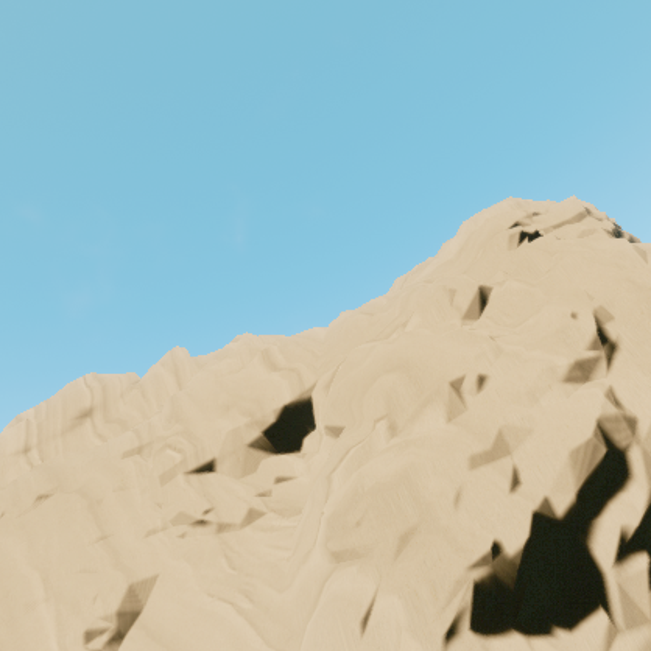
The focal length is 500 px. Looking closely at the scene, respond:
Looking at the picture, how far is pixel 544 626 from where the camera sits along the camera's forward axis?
1007cm

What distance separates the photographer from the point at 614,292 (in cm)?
1388

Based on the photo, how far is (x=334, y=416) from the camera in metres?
15.9

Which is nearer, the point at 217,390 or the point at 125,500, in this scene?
the point at 125,500

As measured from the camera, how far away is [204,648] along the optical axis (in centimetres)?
1232

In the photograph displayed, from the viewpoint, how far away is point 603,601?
10.3 m

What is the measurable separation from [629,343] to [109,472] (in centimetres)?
1783

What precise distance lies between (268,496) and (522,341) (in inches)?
380

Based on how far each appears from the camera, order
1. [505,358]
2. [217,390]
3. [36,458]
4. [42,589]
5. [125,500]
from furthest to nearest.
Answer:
[36,458] > [217,390] > [125,500] > [42,589] > [505,358]

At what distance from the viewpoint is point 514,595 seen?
1009 cm

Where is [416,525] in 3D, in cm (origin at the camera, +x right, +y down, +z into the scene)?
(187, 420, 1078)

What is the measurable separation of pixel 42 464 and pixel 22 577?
7387 mm

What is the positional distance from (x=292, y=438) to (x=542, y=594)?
32.6 feet

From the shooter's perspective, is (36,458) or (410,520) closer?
(410,520)

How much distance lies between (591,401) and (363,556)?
6.12 metres

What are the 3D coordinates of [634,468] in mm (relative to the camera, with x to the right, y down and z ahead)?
(6463, 3006, 11106)

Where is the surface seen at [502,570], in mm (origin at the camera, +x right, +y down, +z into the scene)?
(3347, 4713, 10018)

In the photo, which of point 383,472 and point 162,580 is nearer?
point 383,472

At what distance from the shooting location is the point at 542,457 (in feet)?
36.6

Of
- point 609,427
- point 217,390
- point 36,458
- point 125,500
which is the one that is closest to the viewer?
point 609,427

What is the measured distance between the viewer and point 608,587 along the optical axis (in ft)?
34.2

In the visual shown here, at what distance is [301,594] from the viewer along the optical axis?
41.1ft

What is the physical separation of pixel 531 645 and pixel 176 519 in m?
11.1
